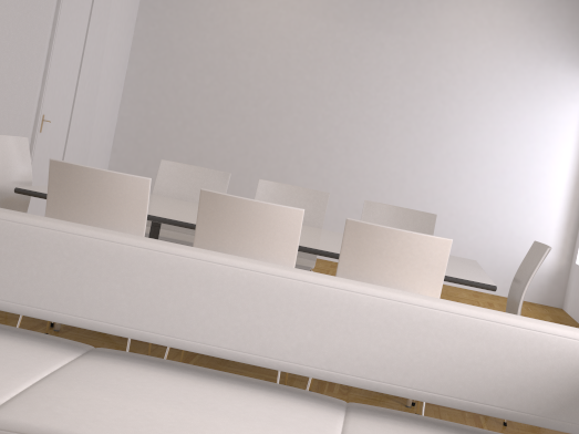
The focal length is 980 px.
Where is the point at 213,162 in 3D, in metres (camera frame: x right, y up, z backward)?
(-0.84, 0.61, -10.86)

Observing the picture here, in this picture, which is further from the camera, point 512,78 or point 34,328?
point 512,78

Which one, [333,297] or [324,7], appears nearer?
[333,297]

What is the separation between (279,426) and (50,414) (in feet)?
1.80

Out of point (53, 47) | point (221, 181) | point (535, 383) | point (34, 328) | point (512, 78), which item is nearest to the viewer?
point (535, 383)

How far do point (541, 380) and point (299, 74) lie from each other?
836cm

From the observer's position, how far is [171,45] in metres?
10.8

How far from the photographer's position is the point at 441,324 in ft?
8.67

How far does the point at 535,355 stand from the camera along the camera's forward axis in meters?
2.61

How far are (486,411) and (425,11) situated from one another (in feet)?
27.6

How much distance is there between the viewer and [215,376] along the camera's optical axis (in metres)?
2.76

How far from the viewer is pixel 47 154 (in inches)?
352

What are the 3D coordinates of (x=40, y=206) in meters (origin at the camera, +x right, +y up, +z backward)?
(-2.28, 0.10, -9.06)

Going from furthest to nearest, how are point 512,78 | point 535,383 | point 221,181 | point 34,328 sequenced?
point 512,78
point 221,181
point 34,328
point 535,383

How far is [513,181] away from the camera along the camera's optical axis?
10.5 metres

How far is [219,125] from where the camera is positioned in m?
10.8

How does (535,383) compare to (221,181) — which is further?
(221,181)

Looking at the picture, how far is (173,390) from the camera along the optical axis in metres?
2.54

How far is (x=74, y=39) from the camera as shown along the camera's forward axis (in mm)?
9017

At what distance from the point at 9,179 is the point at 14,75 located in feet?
7.47

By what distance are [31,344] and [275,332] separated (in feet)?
2.21

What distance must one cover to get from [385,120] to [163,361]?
8062 millimetres

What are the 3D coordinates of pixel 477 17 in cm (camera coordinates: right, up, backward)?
(203, 216, -1046)
